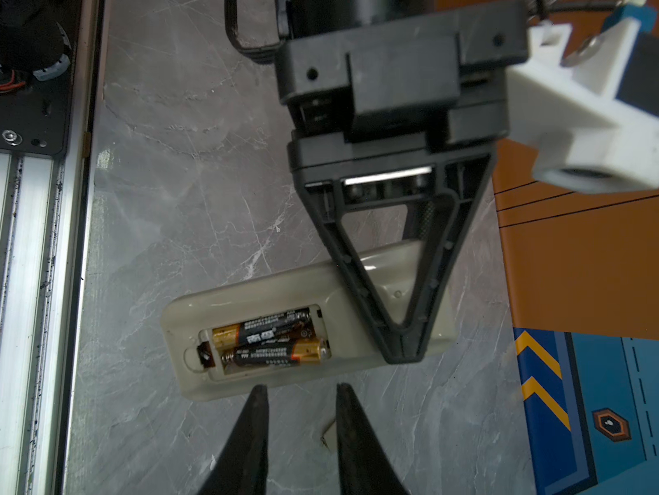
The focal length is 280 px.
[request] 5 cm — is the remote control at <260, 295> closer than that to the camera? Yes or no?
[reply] No
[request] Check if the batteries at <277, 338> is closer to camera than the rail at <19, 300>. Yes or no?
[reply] Yes
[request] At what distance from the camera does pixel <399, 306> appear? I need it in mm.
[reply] Pixel <399, 306> sits about 117 mm away.
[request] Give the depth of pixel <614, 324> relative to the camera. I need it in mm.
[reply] Around 508 mm.
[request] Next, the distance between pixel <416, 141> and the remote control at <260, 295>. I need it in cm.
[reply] 8.4 cm or so.
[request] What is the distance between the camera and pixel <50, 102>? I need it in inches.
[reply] Roughly 9.6 in from the viewpoint.
